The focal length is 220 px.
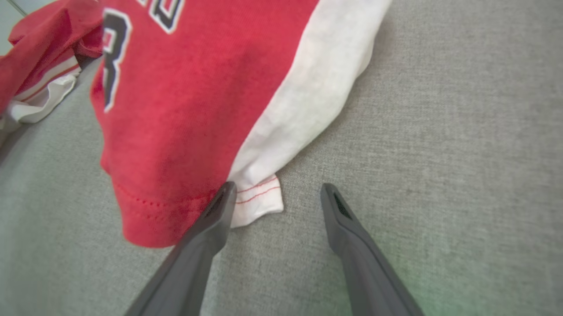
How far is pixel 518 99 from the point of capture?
0.304ft

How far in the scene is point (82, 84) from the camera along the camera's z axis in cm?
21.4

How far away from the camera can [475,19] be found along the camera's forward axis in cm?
11.5

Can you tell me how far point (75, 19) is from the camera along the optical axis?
0.729 feet

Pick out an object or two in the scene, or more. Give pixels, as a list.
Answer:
- white side panel (316,88)

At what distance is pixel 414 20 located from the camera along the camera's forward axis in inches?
4.97

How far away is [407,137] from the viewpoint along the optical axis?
105mm

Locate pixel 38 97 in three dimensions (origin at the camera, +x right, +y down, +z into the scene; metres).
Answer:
(-0.246, -0.063, 0.208)

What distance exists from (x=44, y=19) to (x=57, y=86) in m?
0.079

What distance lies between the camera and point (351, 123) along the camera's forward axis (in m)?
0.117

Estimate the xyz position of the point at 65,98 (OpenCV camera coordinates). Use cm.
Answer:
(-21.8, -6.1, 21.2)

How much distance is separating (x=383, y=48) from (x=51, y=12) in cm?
33.4

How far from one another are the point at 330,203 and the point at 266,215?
41mm

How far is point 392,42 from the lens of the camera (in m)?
0.125
